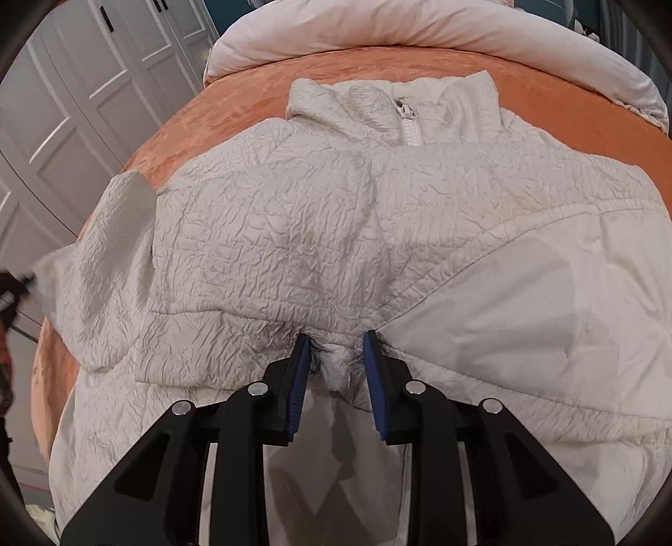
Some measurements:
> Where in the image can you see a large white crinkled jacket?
x=293, y=219
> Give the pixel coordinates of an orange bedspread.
x=235, y=105
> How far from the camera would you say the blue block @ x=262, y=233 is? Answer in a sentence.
This photo doesn't show any blue block.
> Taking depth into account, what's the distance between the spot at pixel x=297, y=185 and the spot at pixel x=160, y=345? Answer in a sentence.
Measured point to point, the spot at pixel x=297, y=185 and the spot at pixel x=160, y=345 are 11.8 centimeters apart.
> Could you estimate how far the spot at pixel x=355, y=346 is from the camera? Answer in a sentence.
The distance between the camera and the spot at pixel x=355, y=346 comes out to 11.1 centimeters.
